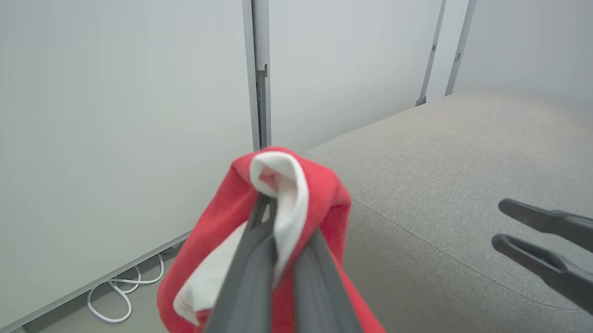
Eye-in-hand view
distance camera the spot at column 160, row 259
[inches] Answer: 29.6 in or so.
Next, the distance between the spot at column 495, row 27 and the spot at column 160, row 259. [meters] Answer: Best guess: 1.537 m.
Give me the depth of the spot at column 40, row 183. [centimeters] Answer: Somewhere near 47.1 cm.
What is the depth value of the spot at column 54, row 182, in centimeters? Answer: That's 48.6 cm.
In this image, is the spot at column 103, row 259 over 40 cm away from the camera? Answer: yep
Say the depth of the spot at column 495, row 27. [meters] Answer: Approximately 1.112 m.
